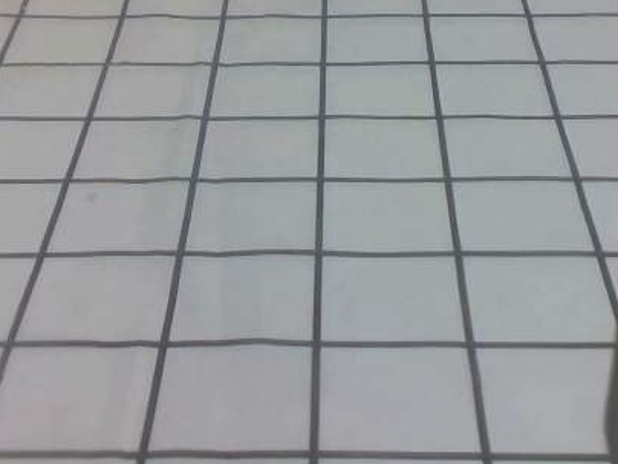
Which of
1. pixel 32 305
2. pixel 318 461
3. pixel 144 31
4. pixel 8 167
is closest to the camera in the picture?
pixel 318 461

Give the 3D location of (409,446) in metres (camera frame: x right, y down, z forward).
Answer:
(0.028, 0.060, 0.262)

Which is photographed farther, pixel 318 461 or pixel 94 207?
pixel 94 207

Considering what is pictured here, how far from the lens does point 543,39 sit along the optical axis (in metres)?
0.415

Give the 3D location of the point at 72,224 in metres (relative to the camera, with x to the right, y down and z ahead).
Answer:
(-0.085, -0.003, 0.334)

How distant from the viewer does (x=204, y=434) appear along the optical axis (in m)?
0.267

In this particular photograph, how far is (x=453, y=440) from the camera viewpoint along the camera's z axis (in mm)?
262

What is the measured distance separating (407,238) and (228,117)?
100mm

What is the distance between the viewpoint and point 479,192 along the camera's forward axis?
1.114 feet

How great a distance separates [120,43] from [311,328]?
19.4 cm

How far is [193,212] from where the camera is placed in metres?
0.337

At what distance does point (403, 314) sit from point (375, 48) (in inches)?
6.27

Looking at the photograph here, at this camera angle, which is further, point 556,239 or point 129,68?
point 129,68

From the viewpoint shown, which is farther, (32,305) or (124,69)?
(124,69)

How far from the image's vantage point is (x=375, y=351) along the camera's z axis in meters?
0.287

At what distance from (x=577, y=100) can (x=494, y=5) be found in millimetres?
82

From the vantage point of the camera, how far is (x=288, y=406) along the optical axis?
273 millimetres

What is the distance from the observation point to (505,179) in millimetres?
344

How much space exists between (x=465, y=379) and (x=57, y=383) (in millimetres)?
122

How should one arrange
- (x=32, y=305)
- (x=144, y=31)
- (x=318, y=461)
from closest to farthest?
(x=318, y=461) → (x=32, y=305) → (x=144, y=31)

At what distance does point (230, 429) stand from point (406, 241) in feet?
0.310

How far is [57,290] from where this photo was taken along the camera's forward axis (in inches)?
12.22

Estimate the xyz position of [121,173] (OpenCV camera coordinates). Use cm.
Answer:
(-7.1, -2.2, 35.3)
